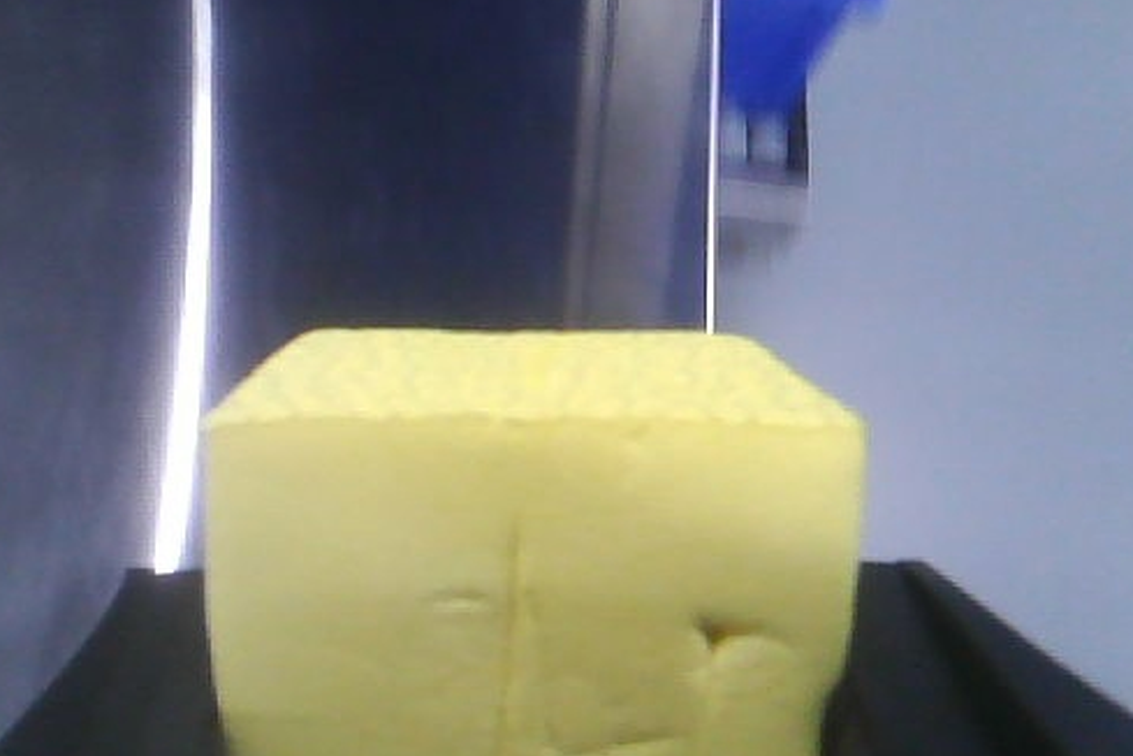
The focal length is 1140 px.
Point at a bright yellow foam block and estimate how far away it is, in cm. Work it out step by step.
Pixel: (534, 573)
Opposite edges: (212, 629), (846, 629)
Size in the image = 846 − 212 = 634 px
True size ≈ 5.2 cm
Depth = focal length × true size / size in the image = 1140 × 5.2 / 634 = 9.4 cm
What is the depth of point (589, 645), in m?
0.093
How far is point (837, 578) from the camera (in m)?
0.094
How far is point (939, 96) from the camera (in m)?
1.274
